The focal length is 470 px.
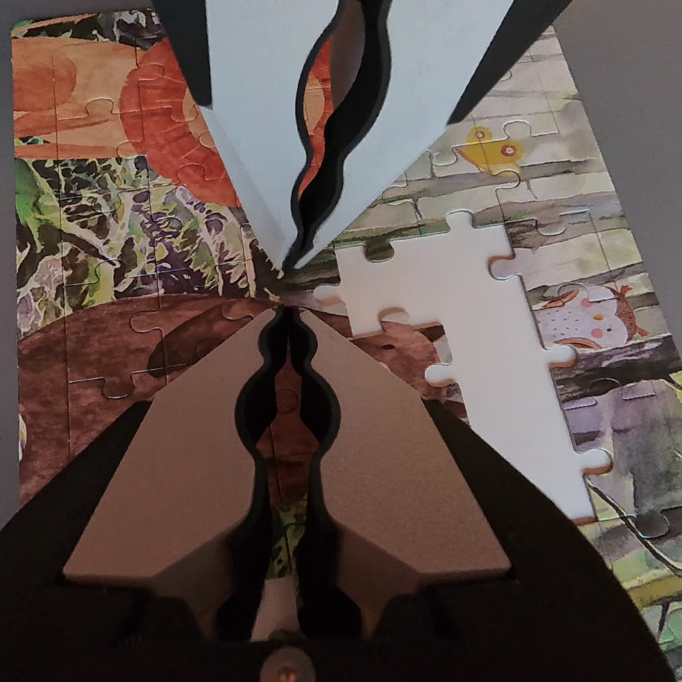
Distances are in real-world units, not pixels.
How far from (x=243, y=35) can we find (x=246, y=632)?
0.147 metres

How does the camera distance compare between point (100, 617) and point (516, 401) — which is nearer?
point (100, 617)

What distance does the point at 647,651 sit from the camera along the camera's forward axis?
0.194ft

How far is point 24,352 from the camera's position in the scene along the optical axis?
14.4 centimetres

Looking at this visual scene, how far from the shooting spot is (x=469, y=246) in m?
0.173

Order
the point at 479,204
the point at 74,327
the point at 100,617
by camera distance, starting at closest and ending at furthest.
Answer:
1. the point at 100,617
2. the point at 74,327
3. the point at 479,204

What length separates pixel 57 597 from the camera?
0.057m

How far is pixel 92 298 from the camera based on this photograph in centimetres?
15.2

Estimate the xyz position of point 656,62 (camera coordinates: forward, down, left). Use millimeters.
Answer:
(205, -111, -125)

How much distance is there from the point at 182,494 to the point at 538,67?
0.210 meters

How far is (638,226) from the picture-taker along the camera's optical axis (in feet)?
0.598

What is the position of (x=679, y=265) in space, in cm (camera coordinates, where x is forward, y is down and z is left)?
(17.9, -2.6, -11.8)

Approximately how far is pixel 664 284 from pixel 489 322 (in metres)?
0.064

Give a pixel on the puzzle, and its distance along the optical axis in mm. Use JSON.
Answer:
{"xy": [100, 248], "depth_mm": 157}

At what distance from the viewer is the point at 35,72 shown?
0.174 meters

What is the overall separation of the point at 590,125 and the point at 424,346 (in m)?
0.113

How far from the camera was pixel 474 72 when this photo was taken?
0.107 meters

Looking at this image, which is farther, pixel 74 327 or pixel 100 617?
pixel 74 327
